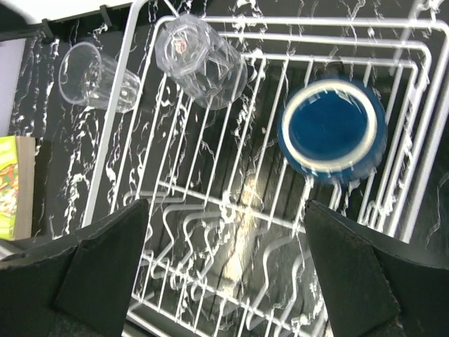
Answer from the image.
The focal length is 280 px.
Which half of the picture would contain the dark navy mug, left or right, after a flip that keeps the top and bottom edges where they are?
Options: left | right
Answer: left
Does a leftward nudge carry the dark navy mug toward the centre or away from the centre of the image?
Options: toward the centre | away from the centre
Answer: toward the centre
